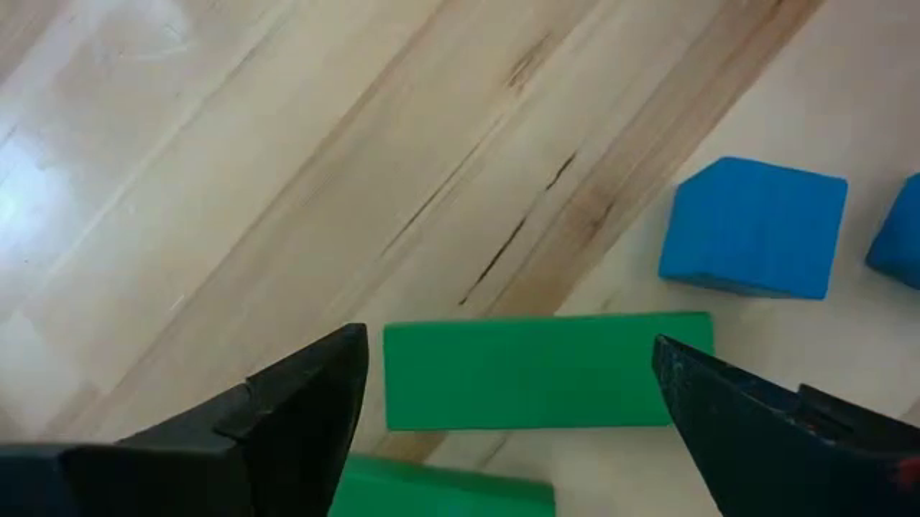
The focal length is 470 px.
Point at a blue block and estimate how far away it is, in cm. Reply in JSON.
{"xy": [758, 210], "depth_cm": 10.9}
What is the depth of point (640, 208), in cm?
14.1
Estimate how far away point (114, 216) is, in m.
0.159
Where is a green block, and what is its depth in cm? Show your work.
Position in the image: (525, 372)
Edges: (547, 320), (550, 427)
Size in pixels = √((550 − 547)² + (427 − 320)²) = 107 px
Actual size ≈ 2.9 cm
Distance from the camera = focal length × actual size ÷ size in pixels = 470 × 2.9 ÷ 107 = 12.7 cm
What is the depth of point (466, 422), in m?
0.129
